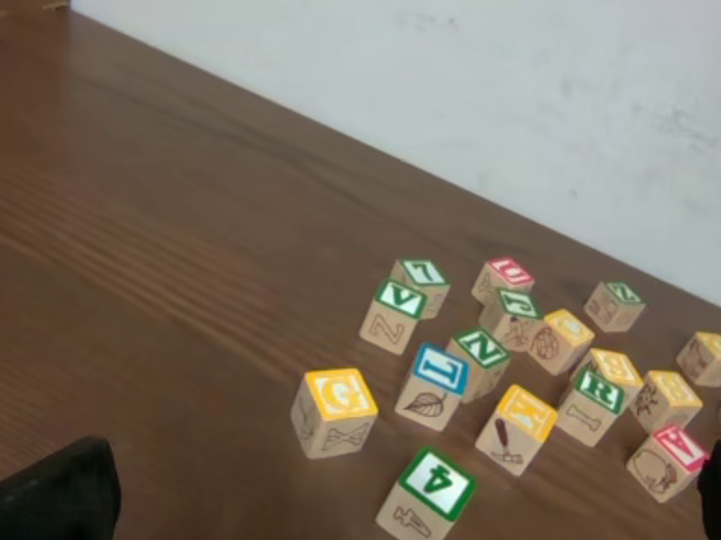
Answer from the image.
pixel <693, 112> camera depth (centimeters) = 52.0
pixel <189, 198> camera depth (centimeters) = 45.0
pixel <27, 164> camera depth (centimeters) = 42.2
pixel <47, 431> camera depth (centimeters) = 27.0
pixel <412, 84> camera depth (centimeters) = 59.3
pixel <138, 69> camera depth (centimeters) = 60.8
